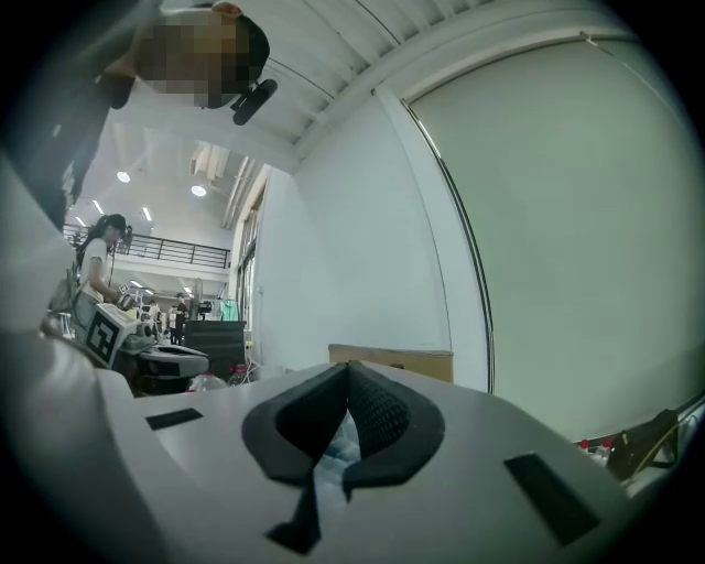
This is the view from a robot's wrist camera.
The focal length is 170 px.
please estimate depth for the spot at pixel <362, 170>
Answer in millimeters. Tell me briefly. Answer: Looks like 901 mm.
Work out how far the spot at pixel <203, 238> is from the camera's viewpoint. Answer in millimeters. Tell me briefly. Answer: Around 4550 mm.
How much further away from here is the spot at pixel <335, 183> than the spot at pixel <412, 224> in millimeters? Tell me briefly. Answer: My estimate is 443 mm.
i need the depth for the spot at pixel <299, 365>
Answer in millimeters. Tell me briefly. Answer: Somewhere near 1159 mm.
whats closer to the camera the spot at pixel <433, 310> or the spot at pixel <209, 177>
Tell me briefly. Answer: The closer one is the spot at pixel <433, 310>.
